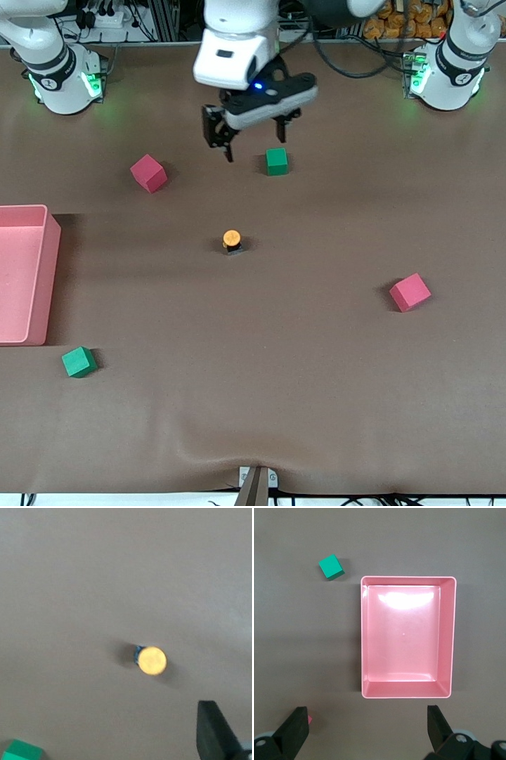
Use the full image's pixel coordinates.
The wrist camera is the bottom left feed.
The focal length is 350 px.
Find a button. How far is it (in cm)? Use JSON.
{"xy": [149, 659], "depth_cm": 48.4}
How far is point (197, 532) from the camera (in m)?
0.58
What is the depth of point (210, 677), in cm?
56.0
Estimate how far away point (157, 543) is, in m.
0.57
